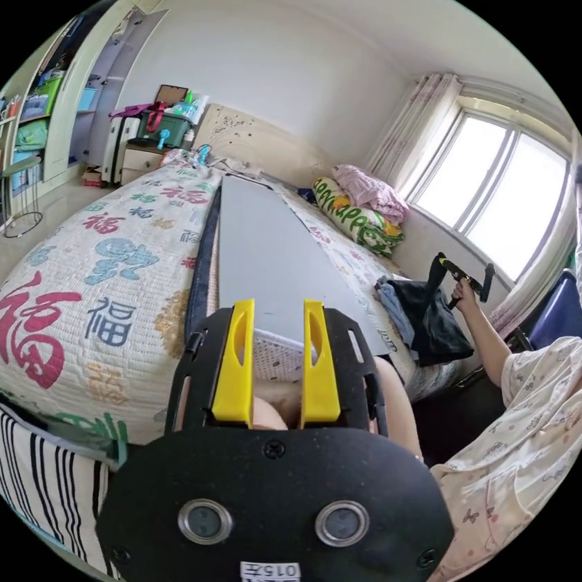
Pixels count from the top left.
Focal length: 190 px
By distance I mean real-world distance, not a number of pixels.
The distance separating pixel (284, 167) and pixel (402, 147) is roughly one hundred seventy-two centimetres.
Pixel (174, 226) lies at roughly sixty-two centimetres from the camera.
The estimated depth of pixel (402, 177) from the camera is two hundred three centimetres.
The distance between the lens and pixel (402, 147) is one hundred ninety-six centimetres.
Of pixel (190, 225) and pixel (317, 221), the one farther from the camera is pixel (317, 221).
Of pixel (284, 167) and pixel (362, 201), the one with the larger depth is pixel (284, 167).
